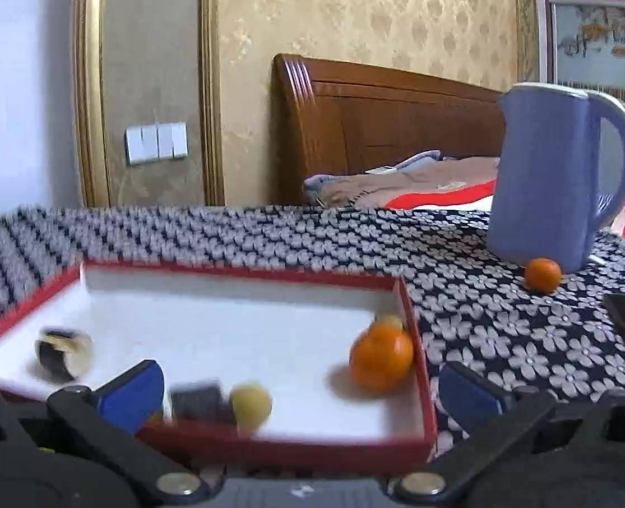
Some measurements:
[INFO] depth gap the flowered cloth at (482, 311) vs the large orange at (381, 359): 0.106 meters
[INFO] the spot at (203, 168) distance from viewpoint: 1.176 meters
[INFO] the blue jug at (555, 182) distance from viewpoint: 0.446 meters
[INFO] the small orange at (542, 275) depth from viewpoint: 0.404 meters
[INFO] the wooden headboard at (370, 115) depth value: 1.472 meters
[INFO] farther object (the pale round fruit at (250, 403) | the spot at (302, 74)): the spot at (302, 74)
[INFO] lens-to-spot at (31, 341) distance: 0.296 meters
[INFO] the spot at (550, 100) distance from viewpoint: 0.421 meters
